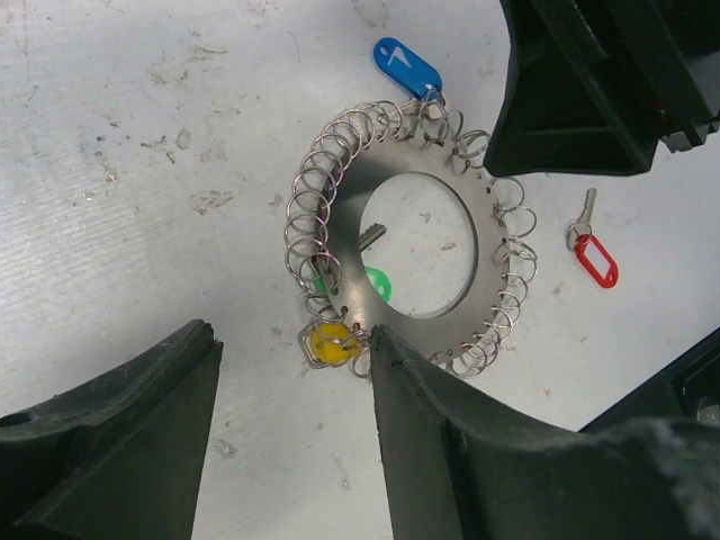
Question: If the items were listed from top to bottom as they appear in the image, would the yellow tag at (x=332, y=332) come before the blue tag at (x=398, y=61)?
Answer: no

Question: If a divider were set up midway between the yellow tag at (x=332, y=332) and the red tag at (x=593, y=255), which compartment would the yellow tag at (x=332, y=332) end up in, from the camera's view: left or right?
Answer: left

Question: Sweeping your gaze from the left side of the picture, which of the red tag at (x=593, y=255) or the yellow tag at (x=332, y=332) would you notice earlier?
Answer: the yellow tag

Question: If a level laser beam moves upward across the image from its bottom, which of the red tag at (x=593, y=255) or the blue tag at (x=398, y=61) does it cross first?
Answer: the red tag

